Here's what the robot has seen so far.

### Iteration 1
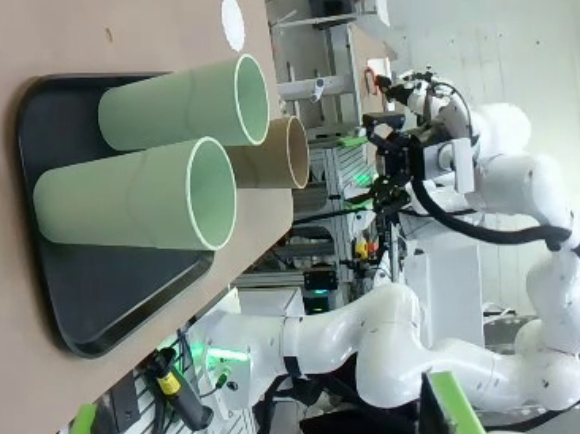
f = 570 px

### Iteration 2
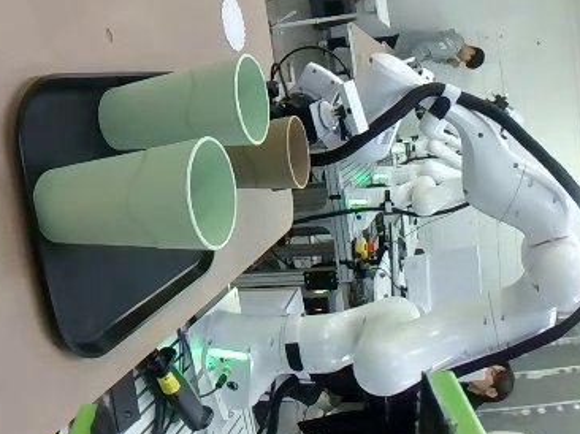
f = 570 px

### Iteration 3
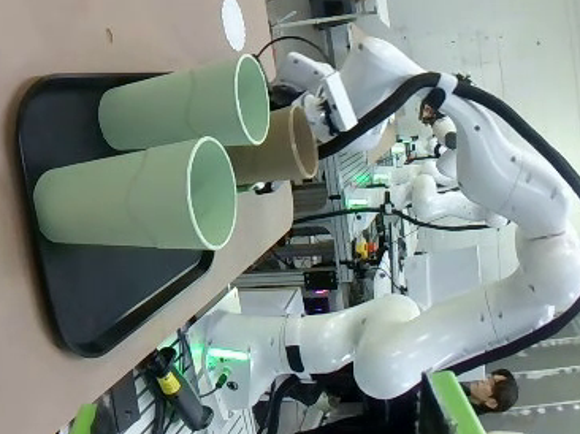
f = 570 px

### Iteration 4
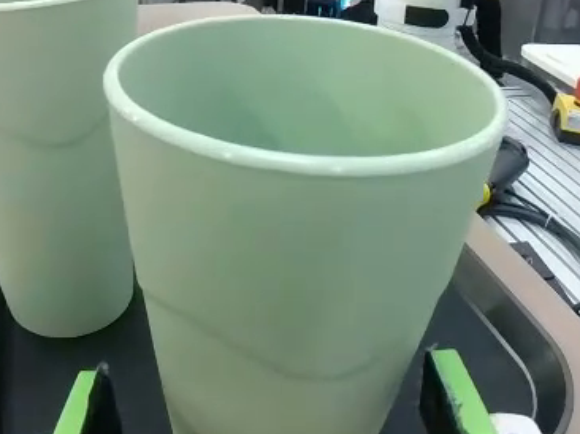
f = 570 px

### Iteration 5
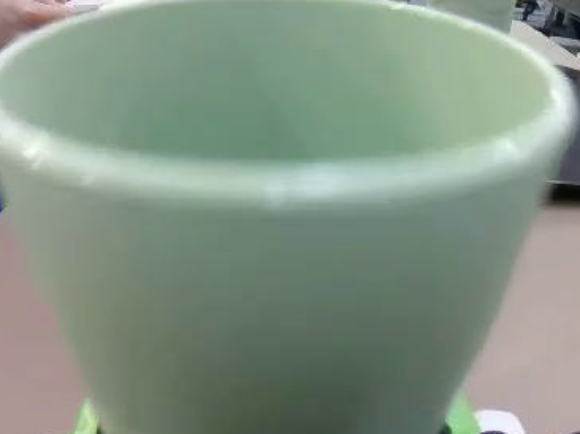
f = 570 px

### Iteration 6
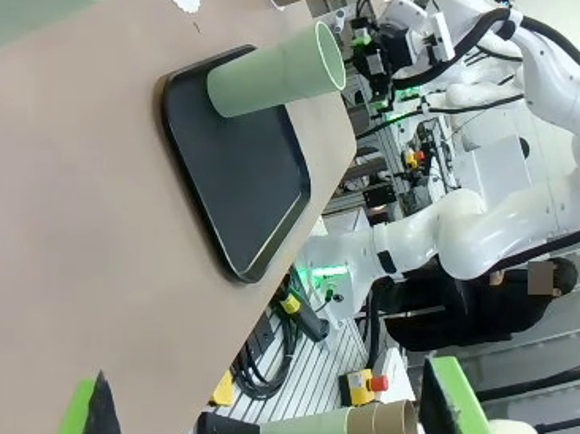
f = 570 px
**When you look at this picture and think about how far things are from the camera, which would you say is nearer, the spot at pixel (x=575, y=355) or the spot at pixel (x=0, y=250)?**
spot at pixel (x=0, y=250)

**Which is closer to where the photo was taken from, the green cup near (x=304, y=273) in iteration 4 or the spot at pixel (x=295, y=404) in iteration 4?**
green cup near (x=304, y=273) in iteration 4

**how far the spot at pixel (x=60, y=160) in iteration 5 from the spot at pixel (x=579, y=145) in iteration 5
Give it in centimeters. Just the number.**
49.1

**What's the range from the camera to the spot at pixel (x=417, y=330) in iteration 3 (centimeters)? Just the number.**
93.2

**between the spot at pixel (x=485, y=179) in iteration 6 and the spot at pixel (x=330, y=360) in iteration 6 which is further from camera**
spot at pixel (x=485, y=179) in iteration 6

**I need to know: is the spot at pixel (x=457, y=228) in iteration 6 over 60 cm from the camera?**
yes

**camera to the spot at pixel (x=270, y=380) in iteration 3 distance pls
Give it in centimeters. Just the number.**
105.0

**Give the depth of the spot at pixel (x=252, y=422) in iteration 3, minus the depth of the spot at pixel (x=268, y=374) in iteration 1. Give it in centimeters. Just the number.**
21.9

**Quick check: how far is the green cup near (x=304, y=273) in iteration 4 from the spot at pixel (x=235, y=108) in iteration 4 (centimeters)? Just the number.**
7.1

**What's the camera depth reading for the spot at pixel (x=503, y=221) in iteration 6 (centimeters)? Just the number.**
104.8

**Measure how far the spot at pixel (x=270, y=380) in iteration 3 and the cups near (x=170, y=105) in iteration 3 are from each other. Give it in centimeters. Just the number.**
67.2

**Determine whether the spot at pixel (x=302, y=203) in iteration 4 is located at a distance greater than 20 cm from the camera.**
no

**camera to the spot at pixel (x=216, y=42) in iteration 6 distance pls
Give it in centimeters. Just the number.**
79.0

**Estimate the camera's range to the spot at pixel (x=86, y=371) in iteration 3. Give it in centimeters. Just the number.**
51.6

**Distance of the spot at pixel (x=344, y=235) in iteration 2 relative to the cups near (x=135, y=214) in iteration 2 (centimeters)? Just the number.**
228.5

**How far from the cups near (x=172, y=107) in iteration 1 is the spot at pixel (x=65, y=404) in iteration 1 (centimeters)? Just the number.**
29.4

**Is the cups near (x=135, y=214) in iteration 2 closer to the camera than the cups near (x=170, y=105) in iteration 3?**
yes

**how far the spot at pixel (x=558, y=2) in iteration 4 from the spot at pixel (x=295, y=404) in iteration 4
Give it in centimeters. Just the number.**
315.2

